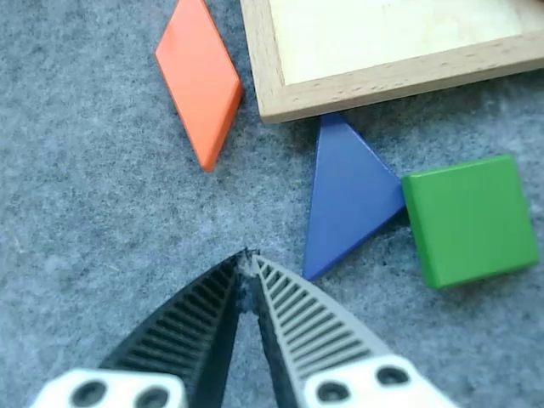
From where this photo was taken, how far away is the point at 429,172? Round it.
4in
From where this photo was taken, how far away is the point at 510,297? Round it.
5in
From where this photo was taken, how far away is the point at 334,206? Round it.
5in
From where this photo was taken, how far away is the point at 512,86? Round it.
5in
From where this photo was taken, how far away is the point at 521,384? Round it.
5in
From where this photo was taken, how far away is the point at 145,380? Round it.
3in
